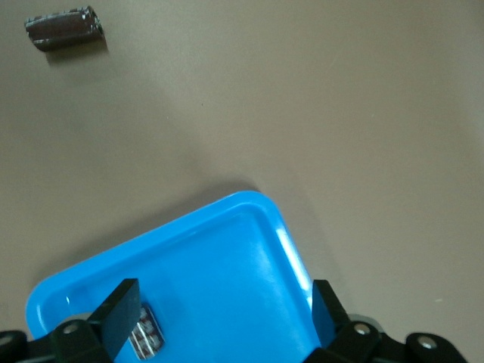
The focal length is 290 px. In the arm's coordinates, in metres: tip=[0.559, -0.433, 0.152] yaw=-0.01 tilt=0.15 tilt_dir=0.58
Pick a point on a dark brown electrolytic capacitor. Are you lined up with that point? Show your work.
Dark brown electrolytic capacitor: pixel (53, 32)
Going straight down, the gripper lands at: (218, 241)
Offset right in the picture: about -0.152 m
Offset up in the picture: about 0.209 m
Picture right, in the arm's axes = (cos(yaw), sin(yaw)) = (cos(-0.01), sin(-0.01)) = (1.000, -0.010)
Picture up, in the arm's axes = (-sin(yaw), cos(yaw)) = (0.010, 1.000)
Move = offset right * picture right + offset up * picture up = -0.152 * (1.000, -0.010) + 0.209 * (0.010, 1.000) = (-0.150, 0.211) m
New position = tip + move = (0.559, -0.433) + (-0.150, 0.211) = (0.409, -0.222) m
Length of the move = sqrt((-0.150)^2 + 0.211^2) = 0.259 m
Lined up (within 0.02 m)? 0.259 >= 0.02, so no
